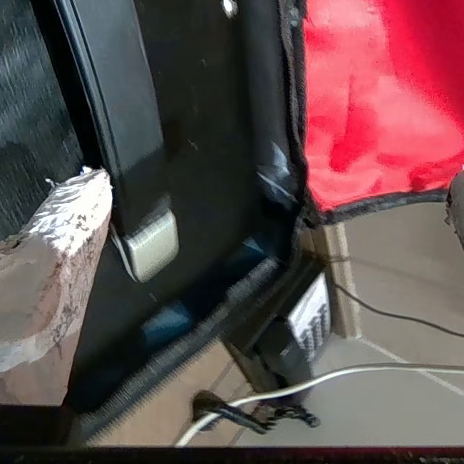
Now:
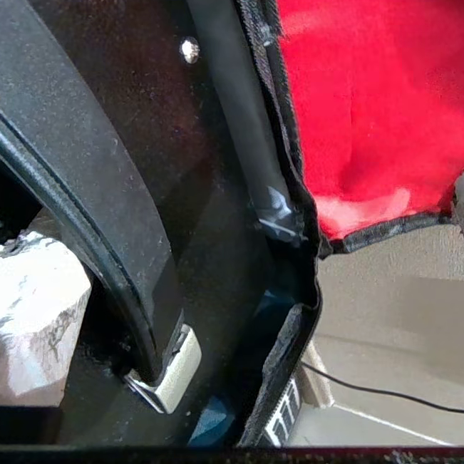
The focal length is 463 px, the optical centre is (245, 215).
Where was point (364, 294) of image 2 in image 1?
[402, 219]
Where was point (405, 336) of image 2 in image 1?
[434, 267]
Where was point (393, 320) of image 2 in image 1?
[424, 248]
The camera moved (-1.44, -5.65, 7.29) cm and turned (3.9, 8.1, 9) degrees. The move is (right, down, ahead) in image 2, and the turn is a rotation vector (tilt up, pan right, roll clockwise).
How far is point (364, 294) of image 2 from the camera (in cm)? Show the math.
Same point in image 1: (402, 219)
Lens distortion: small
With the camera's turn undone = (402, 219) rotated by (-3.9, -8.1, -9) degrees = (333, 231)
Parallax in y = 231 - 294 = -63 px
Pixels from centre = 231 - 215 = 16 px
Depth = (focal length * move down - pixels from centre * move ahead) / parallax = (463 * (-5.65) - 16 * 7.29) / (-63) = (-2615.95 - 116.64) / (-63) = -2732.59 / (-63) = 43.4 cm
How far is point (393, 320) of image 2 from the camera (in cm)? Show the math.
Same point in image 1: (424, 248)
Lens distortion: small
With the camera's turn undone = (424, 248) rotated by (-3.9, -8.1, -9) degrees = (358, 255)
Parallax in y = 255 - 320 = -65 px
Pixels from centre = 255 - 215 = 40 px
Depth = (focal length * move down - pixels from centre * move ahead) / parallax = (463 * (-5.65) - 40 * 7.29) / (-65) = (-2615.95 - 291.6) / (-65) = -2907.55 / (-65) = 44.7 cm
